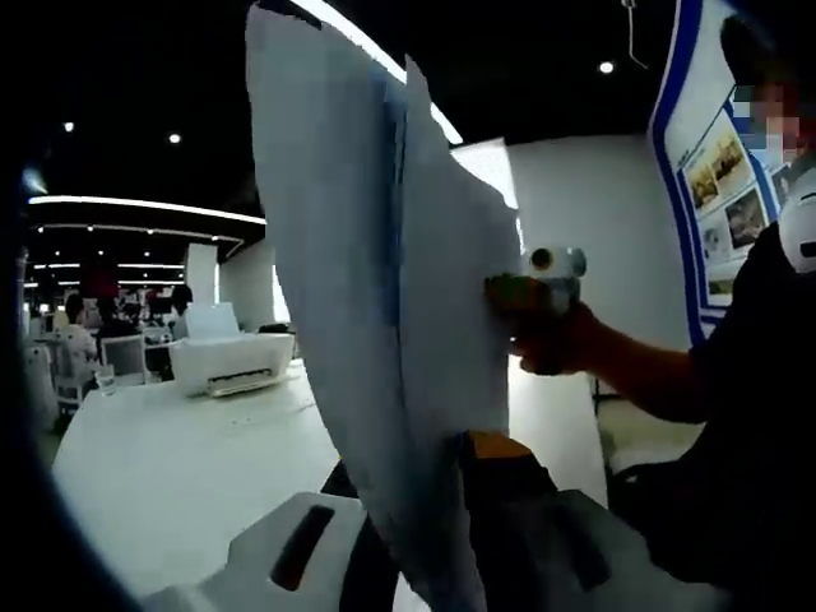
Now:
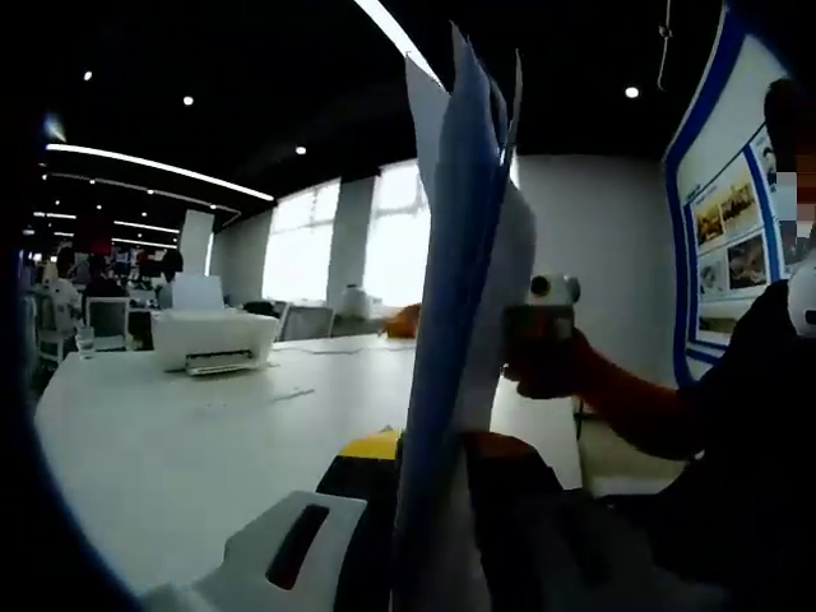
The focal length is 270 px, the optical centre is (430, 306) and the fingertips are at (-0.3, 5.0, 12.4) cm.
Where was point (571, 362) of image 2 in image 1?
[575, 335]
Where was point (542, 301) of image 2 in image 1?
[543, 274]
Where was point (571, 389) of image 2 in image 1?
[580, 364]
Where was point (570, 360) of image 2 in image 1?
[573, 333]
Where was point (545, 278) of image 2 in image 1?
[546, 251]
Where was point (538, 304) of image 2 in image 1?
[538, 276]
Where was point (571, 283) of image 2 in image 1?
[575, 256]
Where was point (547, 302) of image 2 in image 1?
[548, 275]
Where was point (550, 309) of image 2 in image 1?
[547, 280]
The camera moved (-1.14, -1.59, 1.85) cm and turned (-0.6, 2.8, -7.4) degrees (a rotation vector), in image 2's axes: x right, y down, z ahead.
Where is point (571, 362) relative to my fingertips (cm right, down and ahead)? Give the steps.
Same point in image 1: (575, 335)
Lens distortion: too large to triangulate
Depth ≈ 28.8 cm
Right of the camera ≈ 16.9 cm
Down from the camera ≈ 6.7 cm
From the fingertips = (right, down, depth) − fingertips = (16.9, 6.7, 28.8) − (-0.3, 5.0, 12.4) = (17.2, 1.7, 16.4) cm
Between the fingers? no
